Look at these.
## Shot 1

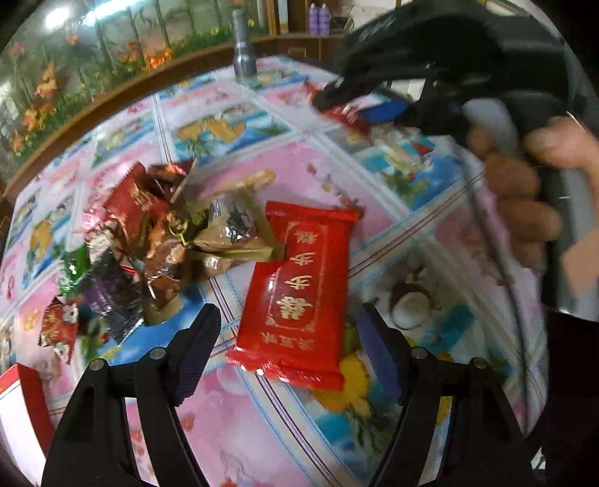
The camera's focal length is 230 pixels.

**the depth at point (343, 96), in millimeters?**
131 millimetres

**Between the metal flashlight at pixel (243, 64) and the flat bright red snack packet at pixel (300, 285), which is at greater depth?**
the metal flashlight

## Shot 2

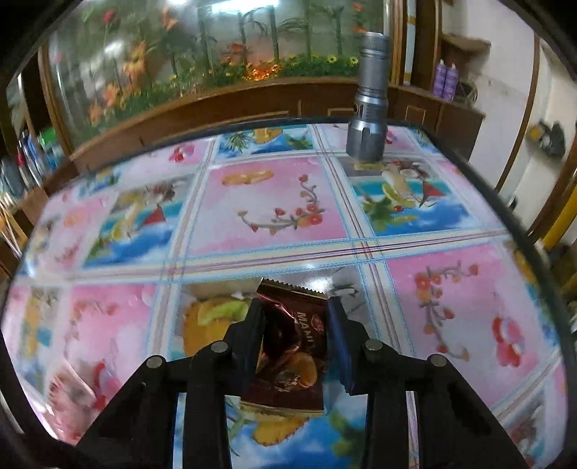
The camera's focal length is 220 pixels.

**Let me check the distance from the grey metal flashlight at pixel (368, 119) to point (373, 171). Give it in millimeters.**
59 millimetres

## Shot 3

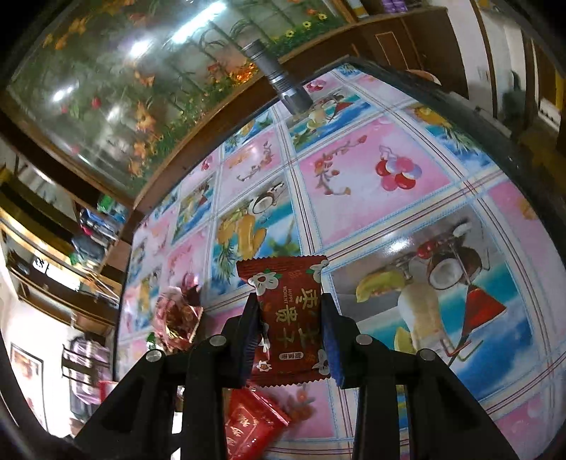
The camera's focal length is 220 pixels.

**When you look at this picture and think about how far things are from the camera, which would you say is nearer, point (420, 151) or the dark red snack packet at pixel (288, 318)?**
the dark red snack packet at pixel (288, 318)

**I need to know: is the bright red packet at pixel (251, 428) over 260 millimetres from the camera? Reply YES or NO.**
NO

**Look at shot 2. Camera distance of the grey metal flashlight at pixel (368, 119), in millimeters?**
203 millimetres

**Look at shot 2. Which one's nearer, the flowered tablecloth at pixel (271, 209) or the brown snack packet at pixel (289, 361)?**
the brown snack packet

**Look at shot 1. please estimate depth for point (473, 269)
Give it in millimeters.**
133 millimetres

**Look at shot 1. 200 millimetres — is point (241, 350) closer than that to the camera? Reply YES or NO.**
YES

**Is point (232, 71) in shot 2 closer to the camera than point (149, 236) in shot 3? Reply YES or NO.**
NO

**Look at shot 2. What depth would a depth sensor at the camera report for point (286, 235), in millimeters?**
164 millimetres

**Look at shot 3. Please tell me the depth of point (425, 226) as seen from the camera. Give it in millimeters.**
136 millimetres

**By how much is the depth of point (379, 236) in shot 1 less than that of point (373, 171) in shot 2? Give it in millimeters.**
64 millimetres

